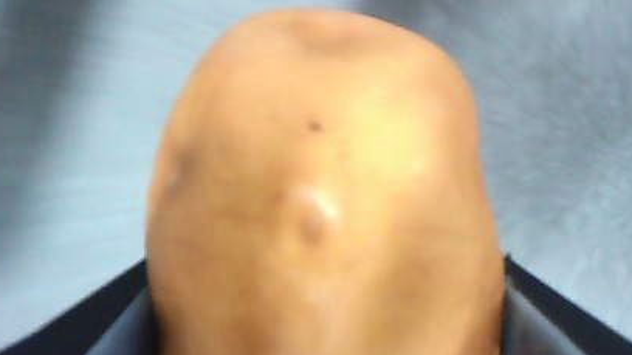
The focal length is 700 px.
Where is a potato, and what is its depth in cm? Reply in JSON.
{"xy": [327, 264], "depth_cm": 9.0}
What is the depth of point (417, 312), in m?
0.094
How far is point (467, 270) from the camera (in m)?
0.099
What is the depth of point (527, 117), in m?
0.183
